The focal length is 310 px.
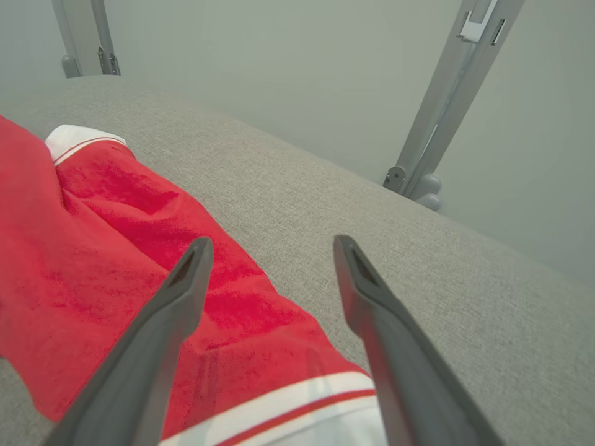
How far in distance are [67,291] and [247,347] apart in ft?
0.340

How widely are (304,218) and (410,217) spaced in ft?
0.365

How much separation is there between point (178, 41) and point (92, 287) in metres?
0.824

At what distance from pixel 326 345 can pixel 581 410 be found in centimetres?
16.2

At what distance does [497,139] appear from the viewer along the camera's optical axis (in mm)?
534

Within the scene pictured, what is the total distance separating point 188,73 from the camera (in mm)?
801

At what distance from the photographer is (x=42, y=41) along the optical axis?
758mm

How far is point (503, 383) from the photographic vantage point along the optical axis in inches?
7.54

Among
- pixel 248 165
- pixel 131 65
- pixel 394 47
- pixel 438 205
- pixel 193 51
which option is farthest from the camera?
pixel 131 65

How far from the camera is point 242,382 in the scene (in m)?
0.138

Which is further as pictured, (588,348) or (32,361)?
(588,348)

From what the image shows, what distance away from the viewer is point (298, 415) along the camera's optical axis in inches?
5.20

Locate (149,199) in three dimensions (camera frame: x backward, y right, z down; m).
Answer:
(-0.202, -0.103, -0.017)

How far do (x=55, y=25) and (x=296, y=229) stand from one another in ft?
3.389

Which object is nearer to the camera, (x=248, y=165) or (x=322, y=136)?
(x=248, y=165)

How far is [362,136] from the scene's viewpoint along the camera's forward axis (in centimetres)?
64.7

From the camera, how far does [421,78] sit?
1.770ft

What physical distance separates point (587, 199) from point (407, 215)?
39.0 cm

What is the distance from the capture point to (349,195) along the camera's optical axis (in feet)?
1.040

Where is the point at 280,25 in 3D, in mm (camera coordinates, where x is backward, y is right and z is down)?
(-611, -34, -400)

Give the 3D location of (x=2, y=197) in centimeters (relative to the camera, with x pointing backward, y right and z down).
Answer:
(-18.2, -20.1, -1.8)

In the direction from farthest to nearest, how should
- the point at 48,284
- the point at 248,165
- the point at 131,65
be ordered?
the point at 131,65, the point at 248,165, the point at 48,284
